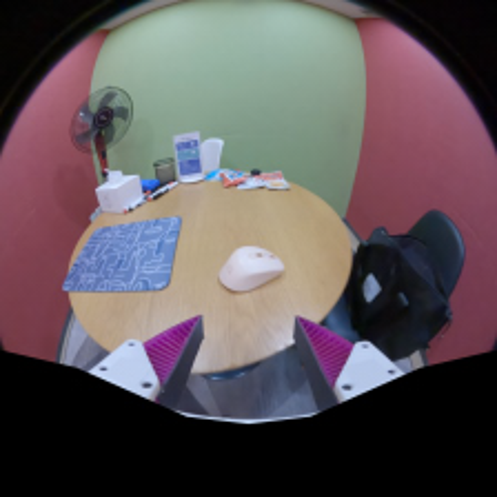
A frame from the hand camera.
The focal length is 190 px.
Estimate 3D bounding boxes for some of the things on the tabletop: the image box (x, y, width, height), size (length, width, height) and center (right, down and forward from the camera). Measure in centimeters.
white computer mouse: [220, 246, 64, 45], [10.3, 5.2, 4.8], [0.4, 3.7, 32.8] cm

